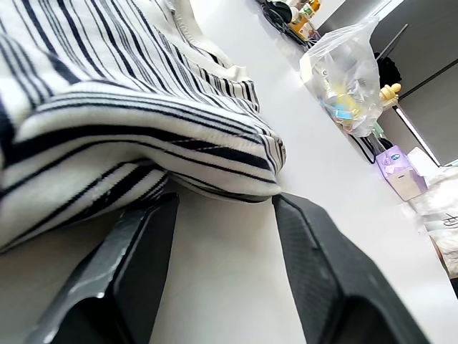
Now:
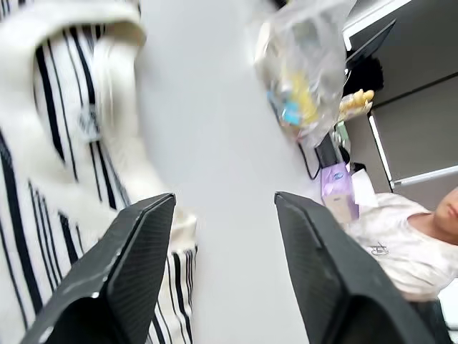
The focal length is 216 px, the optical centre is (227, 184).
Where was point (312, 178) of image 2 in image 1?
[372, 162]
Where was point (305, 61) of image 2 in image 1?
[344, 71]
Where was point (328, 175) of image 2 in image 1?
[385, 159]
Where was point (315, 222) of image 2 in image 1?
on the gripper
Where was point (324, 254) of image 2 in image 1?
on the gripper
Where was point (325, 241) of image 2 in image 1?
on the gripper
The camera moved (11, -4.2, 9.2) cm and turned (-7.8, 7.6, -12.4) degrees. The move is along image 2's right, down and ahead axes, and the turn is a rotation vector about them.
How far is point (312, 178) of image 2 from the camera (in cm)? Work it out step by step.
Match in image 1: (372, 162)
Lens distortion: small
Without the rotation = (372, 162) rotated by (7.8, -7.6, 12.4) degrees = (340, 162)
Shift in x = 340 − 312 = 28 px
Pixels from centre = 340 − 227 = 113 px
Depth = (focal length × move right − pixels from centre × move ahead) ÷ shift = (216 × 11 − 113 × 9.2) ÷ 28 = (2376 − 1039.6) ÷ 28 = 1336.4 ÷ 28 = 47.7 cm
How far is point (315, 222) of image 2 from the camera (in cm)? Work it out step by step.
Match in image 1: it moves with the camera, so can't triangulate
Depth by eye ≈ 6.7 cm
